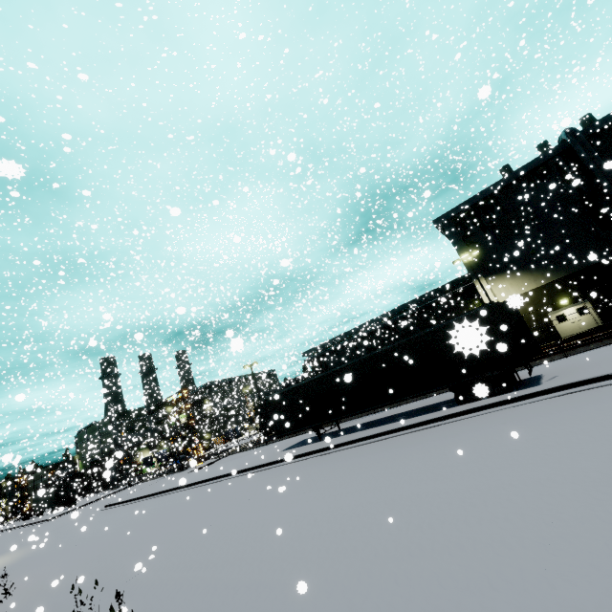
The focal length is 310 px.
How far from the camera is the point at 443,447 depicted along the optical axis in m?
9.66

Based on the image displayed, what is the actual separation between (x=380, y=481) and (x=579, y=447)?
471 centimetres

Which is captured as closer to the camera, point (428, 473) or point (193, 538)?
point (428, 473)

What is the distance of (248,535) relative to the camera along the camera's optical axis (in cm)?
825

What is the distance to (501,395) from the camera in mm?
12781

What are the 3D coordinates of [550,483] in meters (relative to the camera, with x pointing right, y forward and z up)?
(4.31, 5.39, -3.13)

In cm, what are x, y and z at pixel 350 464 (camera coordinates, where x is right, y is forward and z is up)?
(171, 1173, -607)

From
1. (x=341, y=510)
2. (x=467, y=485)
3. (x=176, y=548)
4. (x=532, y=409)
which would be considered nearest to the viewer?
(x=467, y=485)

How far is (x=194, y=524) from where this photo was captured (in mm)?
11305

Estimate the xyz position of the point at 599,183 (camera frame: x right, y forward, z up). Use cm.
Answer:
(2409, 2516, 1010)

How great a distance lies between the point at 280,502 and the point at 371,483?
3.37 meters

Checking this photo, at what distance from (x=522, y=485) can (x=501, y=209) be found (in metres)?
31.8

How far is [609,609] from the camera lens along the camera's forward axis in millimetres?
2879

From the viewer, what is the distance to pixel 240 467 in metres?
20.2

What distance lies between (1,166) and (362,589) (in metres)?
5.96

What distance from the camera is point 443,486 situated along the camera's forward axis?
6.86m

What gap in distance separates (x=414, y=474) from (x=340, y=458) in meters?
5.70

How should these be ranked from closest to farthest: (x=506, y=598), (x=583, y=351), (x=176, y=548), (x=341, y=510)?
(x=506, y=598), (x=341, y=510), (x=176, y=548), (x=583, y=351)

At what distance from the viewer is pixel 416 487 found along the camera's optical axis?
732 centimetres

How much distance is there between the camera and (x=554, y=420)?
8453 mm

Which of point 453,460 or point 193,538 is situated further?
point 193,538

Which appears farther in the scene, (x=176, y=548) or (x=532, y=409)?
(x=532, y=409)

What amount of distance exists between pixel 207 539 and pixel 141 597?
2394mm
